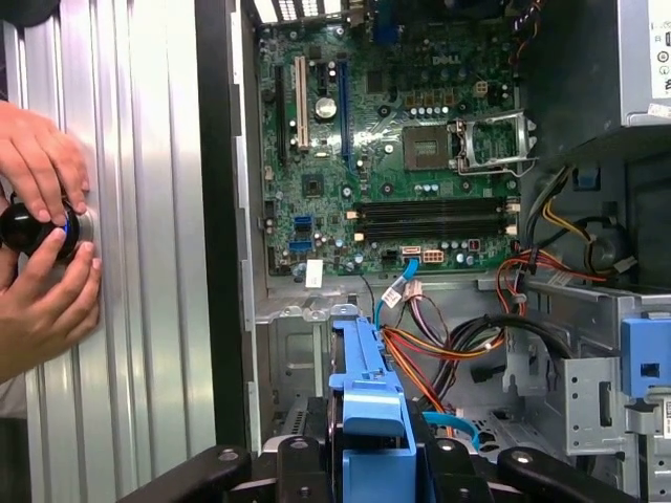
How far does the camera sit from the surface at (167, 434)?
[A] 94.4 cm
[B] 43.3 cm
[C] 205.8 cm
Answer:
B
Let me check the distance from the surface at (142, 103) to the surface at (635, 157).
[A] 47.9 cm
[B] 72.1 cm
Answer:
A
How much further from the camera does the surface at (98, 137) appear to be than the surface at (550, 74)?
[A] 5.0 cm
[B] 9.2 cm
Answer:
B
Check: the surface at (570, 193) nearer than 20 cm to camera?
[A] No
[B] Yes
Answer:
A
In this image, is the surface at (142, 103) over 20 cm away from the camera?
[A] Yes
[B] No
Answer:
A
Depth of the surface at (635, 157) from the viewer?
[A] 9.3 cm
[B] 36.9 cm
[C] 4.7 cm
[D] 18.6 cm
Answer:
B
